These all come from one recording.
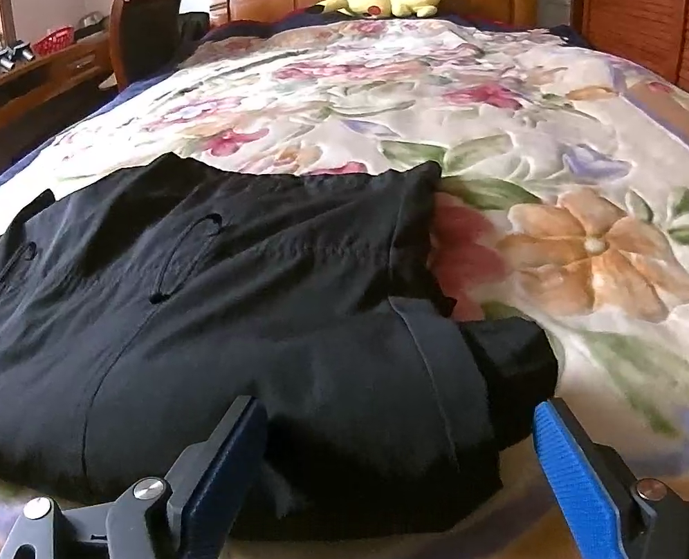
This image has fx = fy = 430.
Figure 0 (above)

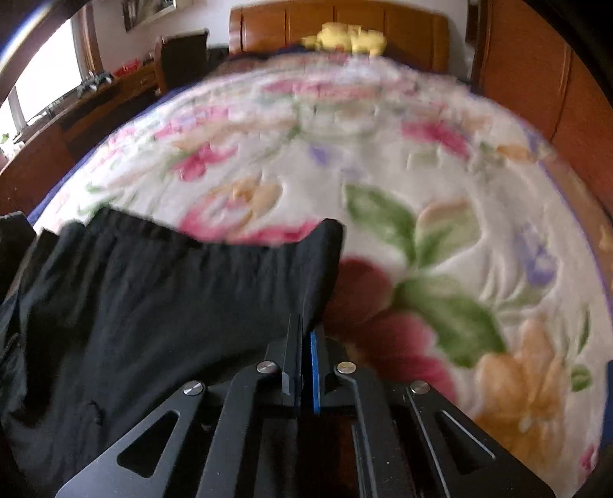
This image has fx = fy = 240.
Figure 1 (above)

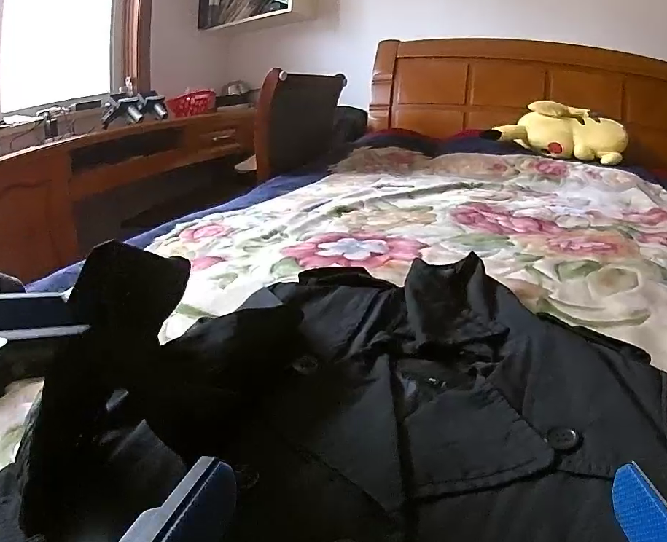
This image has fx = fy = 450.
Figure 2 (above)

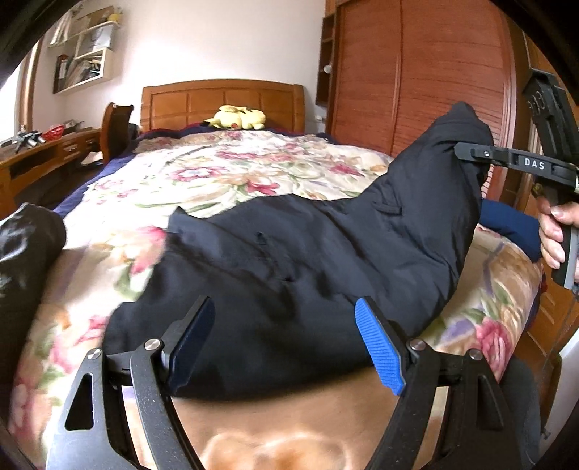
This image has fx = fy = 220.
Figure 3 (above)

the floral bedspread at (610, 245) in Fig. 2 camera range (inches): 25.6
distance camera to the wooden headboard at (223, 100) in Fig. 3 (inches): 56.6
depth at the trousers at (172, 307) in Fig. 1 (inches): 6.1
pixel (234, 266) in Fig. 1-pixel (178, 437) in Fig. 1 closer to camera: pixel (178, 437) in Fig. 1
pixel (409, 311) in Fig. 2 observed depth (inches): 16.1
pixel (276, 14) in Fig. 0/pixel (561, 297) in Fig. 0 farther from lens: pixel (276, 14) in Fig. 0
